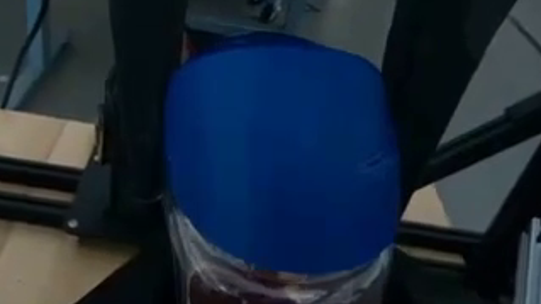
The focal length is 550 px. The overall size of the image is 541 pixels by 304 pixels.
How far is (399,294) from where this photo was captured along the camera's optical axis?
85 millimetres

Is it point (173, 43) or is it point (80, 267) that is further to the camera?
point (80, 267)

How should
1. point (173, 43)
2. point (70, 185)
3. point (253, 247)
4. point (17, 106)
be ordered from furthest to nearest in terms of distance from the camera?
point (17, 106)
point (70, 185)
point (173, 43)
point (253, 247)

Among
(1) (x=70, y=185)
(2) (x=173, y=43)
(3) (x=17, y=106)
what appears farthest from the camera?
(3) (x=17, y=106)

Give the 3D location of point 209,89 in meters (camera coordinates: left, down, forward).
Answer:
(0.010, -0.010, 0.086)

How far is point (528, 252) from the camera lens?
20.64 inches

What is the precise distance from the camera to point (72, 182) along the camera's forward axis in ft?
1.838

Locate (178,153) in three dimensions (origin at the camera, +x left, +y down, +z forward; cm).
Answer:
(1.5, 0.0, 8.6)

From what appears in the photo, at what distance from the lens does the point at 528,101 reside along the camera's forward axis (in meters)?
0.474

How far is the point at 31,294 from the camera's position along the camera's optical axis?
0.457 metres

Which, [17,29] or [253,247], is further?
[17,29]

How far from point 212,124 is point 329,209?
0.071ft

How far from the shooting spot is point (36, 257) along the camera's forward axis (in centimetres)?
49.1

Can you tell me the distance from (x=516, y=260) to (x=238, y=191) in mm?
533

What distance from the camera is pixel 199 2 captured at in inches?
97.55

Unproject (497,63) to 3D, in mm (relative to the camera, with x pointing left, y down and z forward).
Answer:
(-1351, -525, 3437)

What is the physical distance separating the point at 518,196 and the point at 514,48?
351.8cm

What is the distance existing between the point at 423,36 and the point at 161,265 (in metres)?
0.063

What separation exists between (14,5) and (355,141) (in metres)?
3.221

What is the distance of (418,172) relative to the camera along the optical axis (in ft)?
0.357

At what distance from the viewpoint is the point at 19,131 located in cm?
63.4

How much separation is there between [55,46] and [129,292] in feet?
9.107

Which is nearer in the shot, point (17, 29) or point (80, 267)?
point (80, 267)
